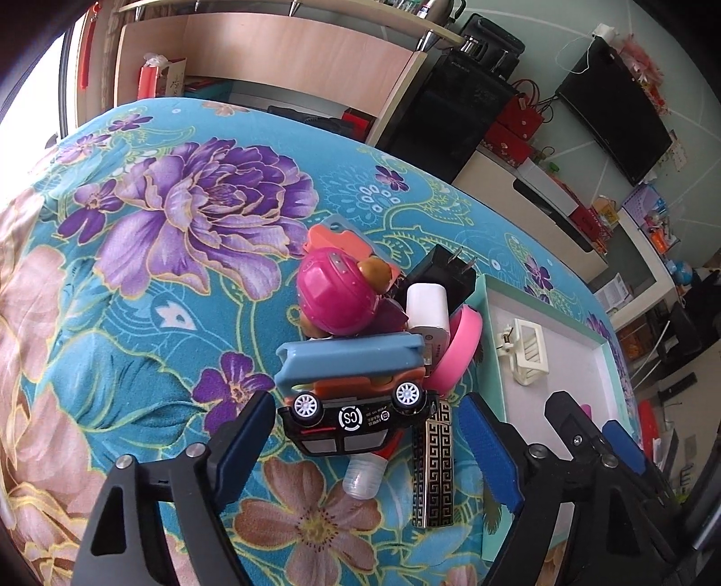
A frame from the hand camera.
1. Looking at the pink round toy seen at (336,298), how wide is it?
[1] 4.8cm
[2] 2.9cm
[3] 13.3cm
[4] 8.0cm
2
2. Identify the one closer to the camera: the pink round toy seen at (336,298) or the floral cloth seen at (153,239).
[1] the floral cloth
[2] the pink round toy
2
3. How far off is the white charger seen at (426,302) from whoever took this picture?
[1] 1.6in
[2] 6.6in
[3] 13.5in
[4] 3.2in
2
